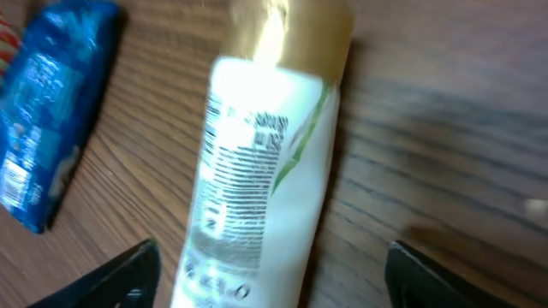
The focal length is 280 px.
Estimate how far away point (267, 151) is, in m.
0.093
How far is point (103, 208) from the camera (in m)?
0.198
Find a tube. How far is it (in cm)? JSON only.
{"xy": [257, 171], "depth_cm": 9.4}
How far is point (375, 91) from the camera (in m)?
0.115
